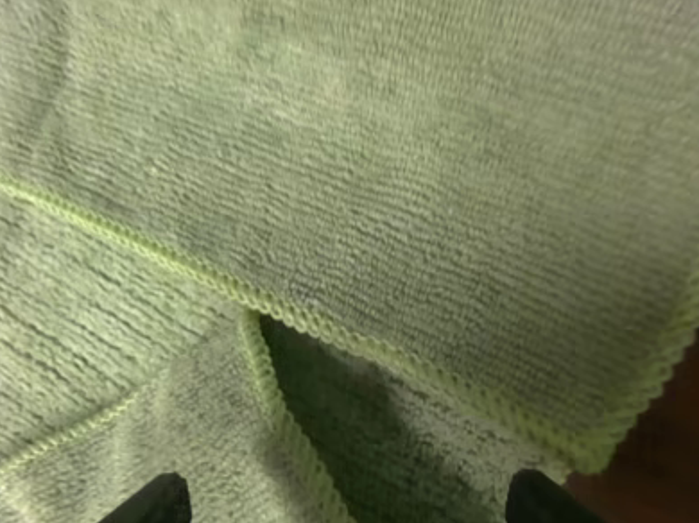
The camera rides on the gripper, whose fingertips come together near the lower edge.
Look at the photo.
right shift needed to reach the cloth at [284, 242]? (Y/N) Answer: N
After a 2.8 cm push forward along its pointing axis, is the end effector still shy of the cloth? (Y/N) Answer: Y
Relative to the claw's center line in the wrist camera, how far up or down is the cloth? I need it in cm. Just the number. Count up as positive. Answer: 2.9
